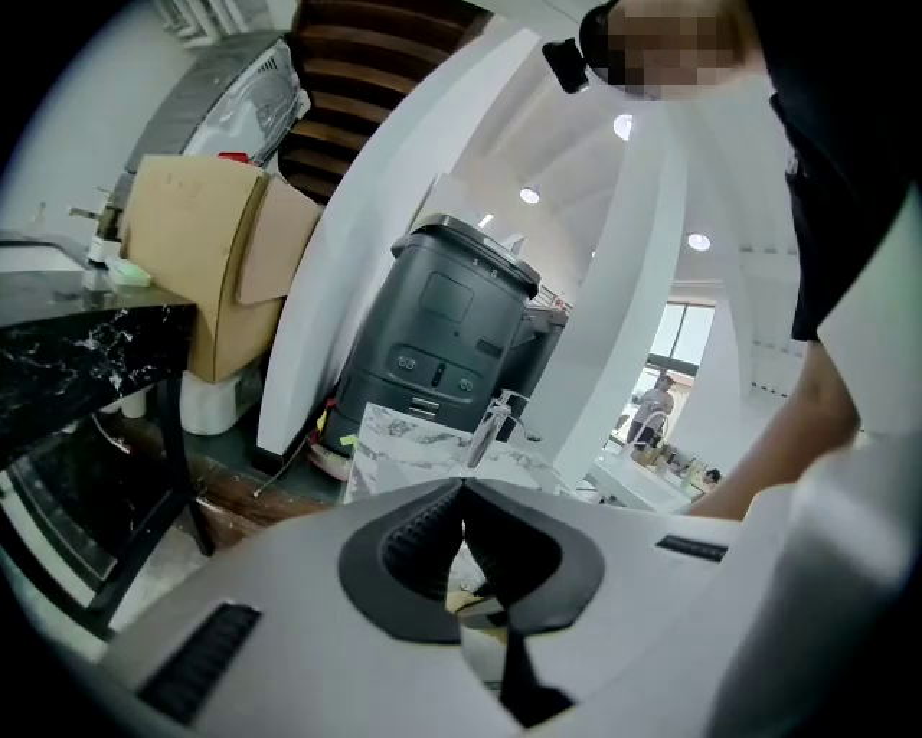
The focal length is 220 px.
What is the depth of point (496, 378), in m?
0.849
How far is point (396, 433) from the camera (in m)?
0.406
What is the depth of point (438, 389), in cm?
76.1
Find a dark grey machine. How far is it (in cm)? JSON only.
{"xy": [442, 322], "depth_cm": 70.4}
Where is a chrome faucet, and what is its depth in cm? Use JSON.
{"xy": [497, 414], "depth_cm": 39.9}
